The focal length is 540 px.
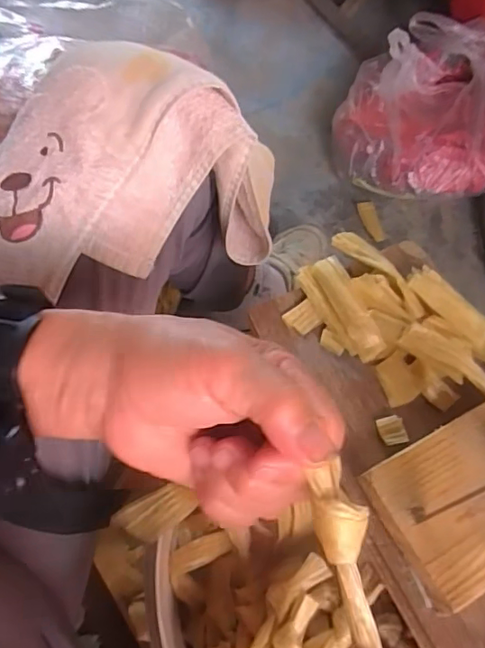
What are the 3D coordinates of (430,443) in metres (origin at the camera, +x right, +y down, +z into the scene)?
(0.123, 0.078, 0.353)

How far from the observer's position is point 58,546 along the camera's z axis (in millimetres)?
353

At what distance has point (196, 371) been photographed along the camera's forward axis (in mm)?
208

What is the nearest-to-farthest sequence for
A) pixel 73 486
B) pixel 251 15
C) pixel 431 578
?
pixel 431 578, pixel 73 486, pixel 251 15

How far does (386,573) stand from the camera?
345 millimetres

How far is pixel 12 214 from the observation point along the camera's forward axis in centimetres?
33.0

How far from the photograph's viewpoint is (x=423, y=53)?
0.935 metres

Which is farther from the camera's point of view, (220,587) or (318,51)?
(318,51)

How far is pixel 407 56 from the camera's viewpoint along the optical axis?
0.868 m

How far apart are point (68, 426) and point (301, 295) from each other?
0.223 metres

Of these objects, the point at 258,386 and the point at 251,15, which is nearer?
the point at 258,386

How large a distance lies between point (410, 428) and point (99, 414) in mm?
233

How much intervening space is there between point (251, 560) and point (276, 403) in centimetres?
26.1

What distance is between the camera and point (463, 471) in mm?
346

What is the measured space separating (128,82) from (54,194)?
8.0cm

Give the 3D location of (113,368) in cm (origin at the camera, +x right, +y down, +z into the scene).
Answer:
(-5.3, 1.8, 22.3)

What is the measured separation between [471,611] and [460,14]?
0.929 m

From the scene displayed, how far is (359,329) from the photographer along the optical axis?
1.300 ft

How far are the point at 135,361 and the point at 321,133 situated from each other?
84.7cm

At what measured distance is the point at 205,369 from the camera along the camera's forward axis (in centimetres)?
20.7

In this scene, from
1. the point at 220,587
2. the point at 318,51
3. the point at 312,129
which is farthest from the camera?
the point at 318,51

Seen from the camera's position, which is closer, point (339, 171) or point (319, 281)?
point (319, 281)

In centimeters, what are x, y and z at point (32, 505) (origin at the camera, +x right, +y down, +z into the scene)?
(-12.8, 11.1, 33.7)
